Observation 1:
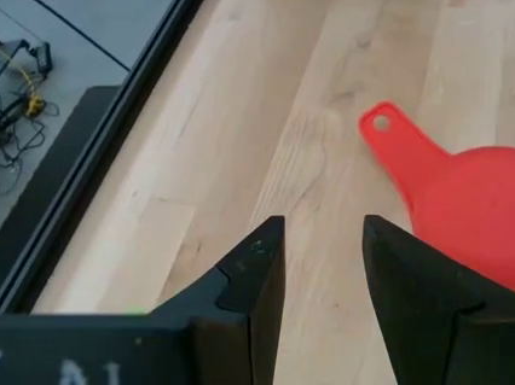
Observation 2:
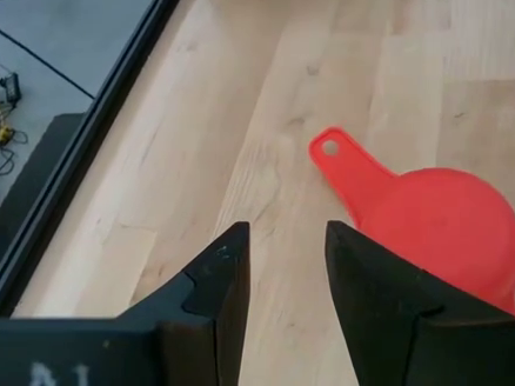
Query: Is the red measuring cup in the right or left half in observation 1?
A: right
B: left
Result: A
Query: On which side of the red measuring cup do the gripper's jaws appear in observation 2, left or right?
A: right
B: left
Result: B
